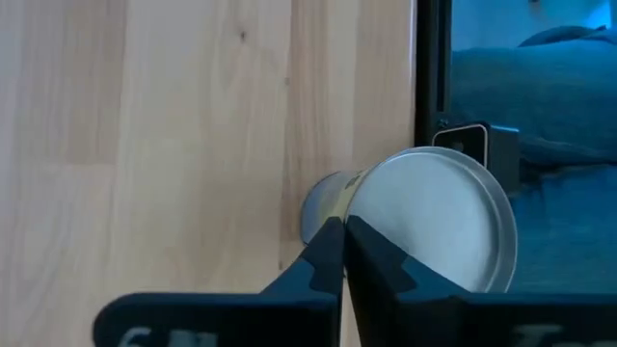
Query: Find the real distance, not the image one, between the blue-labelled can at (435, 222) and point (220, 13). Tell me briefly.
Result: The vector from the blue-labelled can at (435, 222) to point (220, 13) has a length of 16.3 cm.
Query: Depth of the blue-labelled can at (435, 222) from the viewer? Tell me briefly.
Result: In this image, the depth of the blue-labelled can at (435, 222) is roughly 12.5 cm.
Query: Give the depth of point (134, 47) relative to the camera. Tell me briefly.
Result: The depth of point (134, 47) is 17.0 cm.
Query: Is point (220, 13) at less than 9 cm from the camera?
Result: No
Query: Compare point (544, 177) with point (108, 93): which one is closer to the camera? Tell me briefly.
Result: Of point (544, 177) and point (108, 93), the camera is closer to point (108, 93).
